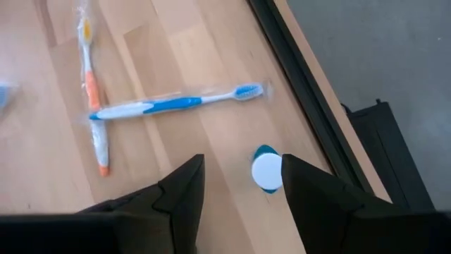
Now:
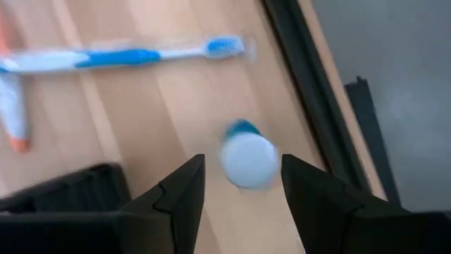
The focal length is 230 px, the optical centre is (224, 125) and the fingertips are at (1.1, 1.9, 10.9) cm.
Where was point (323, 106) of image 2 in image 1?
[328, 130]
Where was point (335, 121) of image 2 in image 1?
[337, 139]
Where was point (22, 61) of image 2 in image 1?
[106, 111]
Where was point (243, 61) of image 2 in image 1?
[263, 101]
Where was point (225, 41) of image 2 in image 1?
[248, 86]
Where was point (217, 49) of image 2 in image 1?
[243, 93]
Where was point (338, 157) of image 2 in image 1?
[344, 168]
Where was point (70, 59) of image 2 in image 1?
[139, 107]
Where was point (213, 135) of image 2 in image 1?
[244, 158]
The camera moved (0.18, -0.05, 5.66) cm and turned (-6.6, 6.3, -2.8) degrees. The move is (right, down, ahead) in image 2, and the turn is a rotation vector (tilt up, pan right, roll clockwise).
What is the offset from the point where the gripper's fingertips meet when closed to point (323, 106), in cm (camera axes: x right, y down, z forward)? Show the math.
Same point in image 1: (328, 130)
Lens distortion: small
Corrected for the turn = (328, 130) rotated by (6.6, -6.3, 2.8) degrees = (299, 108)
Disparity in x = 299 - 323 = -24 px
Pixels from centre = 299 - 224 = 75 px
Depth = (focal length * move right - pixels from centre * move ahead) / disparity = (230 * 0.18 - 75 * 5.66) / (-24) = (41.4 - 424.5) / (-24) = -383.1 / (-24) = 16.0 cm
Right of the camera = (x - centre x) * depth / focal length = (323 - 224) * 16.0 / 230 = 6.9 cm
Down from the camera = (y - centre y) * depth / focal length = (106 - 125) * 16.0 / 230 = -1.3 cm
From the fingertips = (right, down, depth) - fingertips = (6.9, -1.3, 16.0) - (1.1, 1.9, 10.9) = (5.8, -3.2, 5.1) cm
Would the fingertips close on that exact spot? no
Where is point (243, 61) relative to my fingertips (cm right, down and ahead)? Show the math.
Same point in image 1: (263, 101)
Lens distortion: small
Corrected for the turn = (263, 101) rotated by (6.6, -6.3, 2.8) degrees = (240, 76)
Disparity in y = 76 - 61 = 15 px
Pixels from centre = 76 - 125 = -49 px
Depth = (focal length * move down - pixels from centre * move ahead) / disparity = (230 * (-0.05) - (-49) * 5.66) / 15 = (-11.5 - (-277.34)) / 15 = 265.84 / 15 = 17.7 cm
Right of the camera = (x - centre x) * depth / focal length = (243 - 224) * 17.7 / 230 = 1.5 cm
Down from the camera = (y - centre y) * depth / focal length = (61 - 125) * 17.7 / 230 = -4.9 cm
From the fingertips = (right, down, depth) - fingertips = (1.5, -4.9, 17.7) - (1.1, 1.9, 10.9) = (0.4, -6.8, 6.8) cm
Would the fingertips close on that exact spot? no
